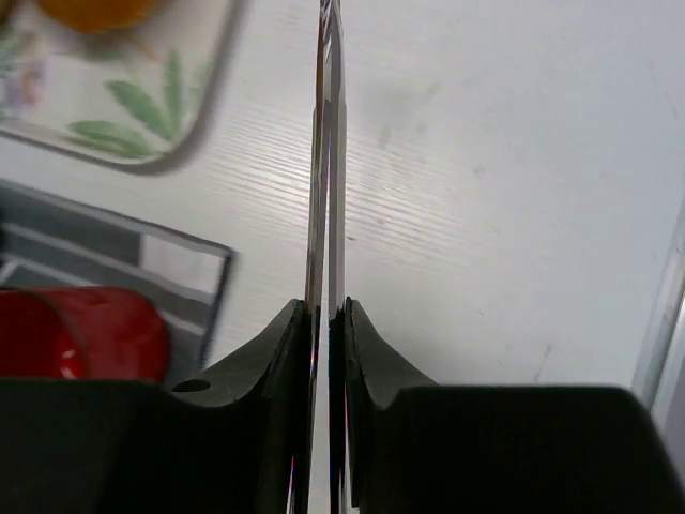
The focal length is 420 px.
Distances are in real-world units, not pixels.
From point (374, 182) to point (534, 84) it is 11.8 centimetres.
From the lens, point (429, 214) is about 26.7 centimetres away.
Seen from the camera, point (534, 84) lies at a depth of 26.1 centimetres.
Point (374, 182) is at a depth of 27.1 centimetres.
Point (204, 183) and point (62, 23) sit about 13.3 centimetres from each other.
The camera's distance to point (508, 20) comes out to 26.3 centimetres.
